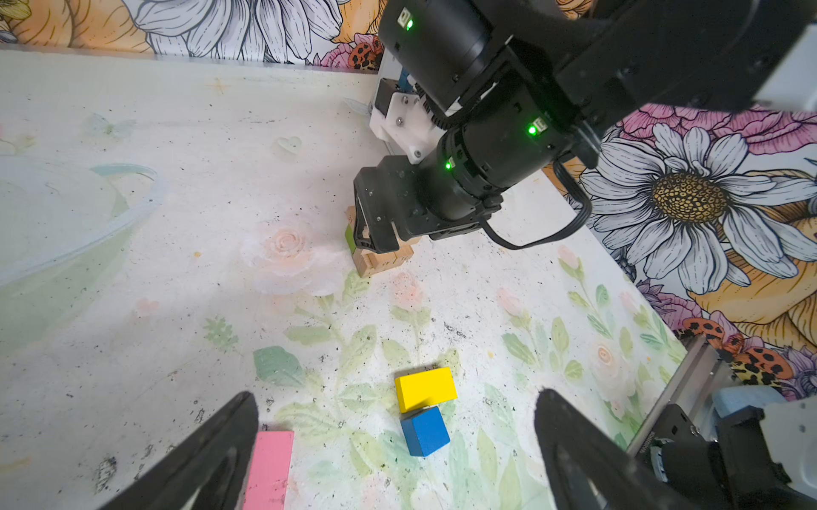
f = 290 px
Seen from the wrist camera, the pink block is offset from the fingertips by 0.099 meters to the left.
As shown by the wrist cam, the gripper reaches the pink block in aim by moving down.
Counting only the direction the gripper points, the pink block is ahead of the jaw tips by 0.075 meters.
